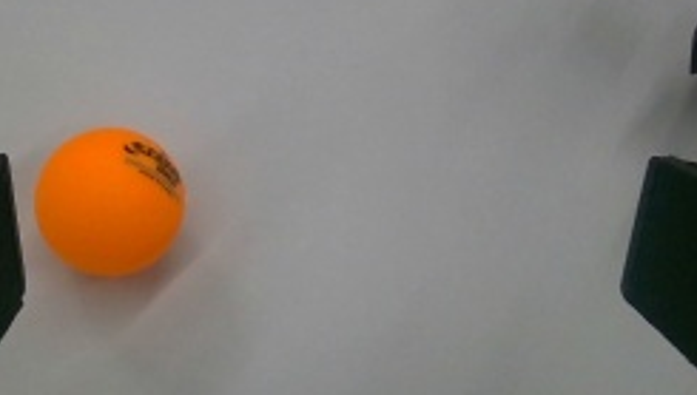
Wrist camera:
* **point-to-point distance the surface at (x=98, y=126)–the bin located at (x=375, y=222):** not in this picture
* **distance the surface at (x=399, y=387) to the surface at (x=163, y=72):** 130 millimeters
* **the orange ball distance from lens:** 148 millimeters
